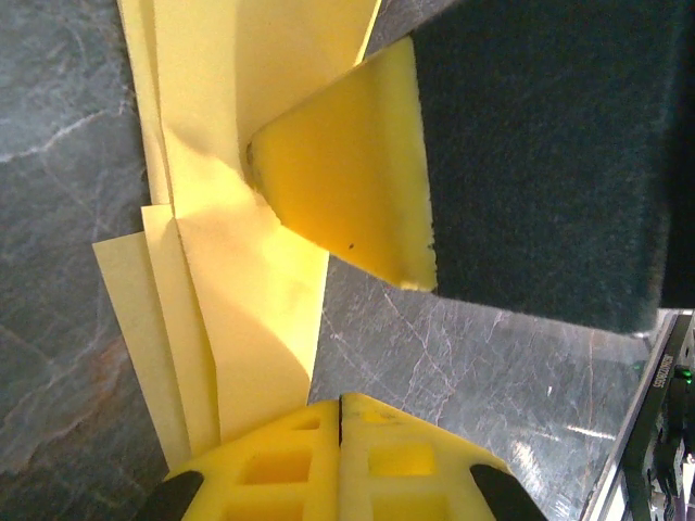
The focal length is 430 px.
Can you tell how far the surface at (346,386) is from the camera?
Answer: roughly 10.3 centimeters
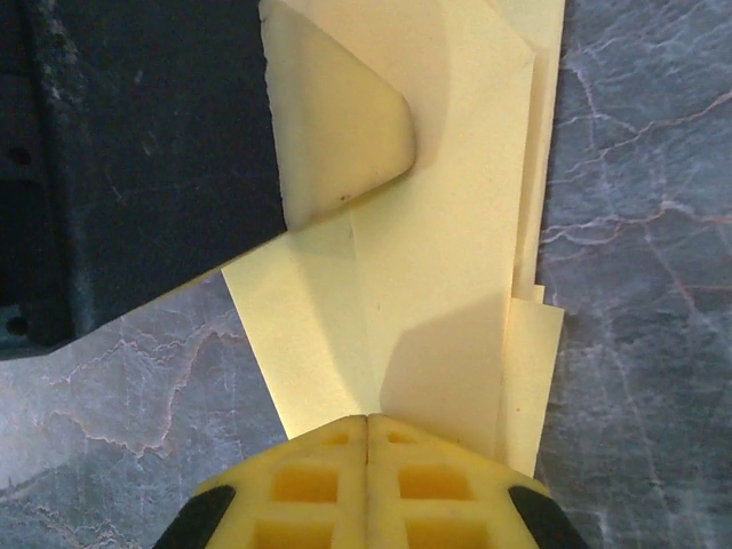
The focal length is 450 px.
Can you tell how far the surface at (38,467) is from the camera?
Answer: roughly 20.5 centimeters
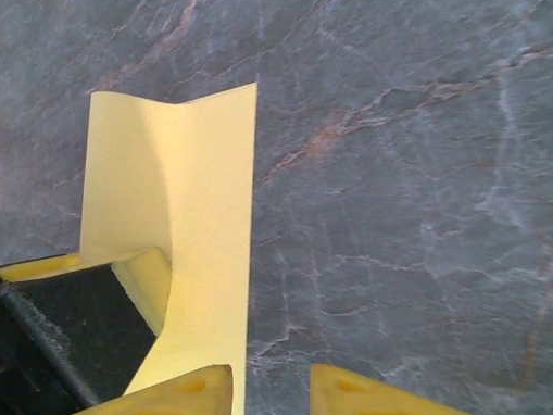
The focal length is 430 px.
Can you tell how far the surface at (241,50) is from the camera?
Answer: roughly 19.3 centimeters
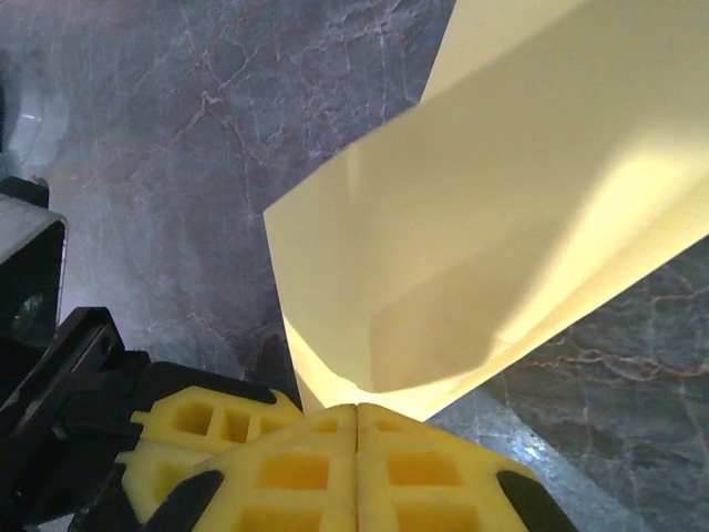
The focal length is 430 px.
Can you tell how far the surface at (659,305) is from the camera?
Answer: roughly 7.8 centimeters
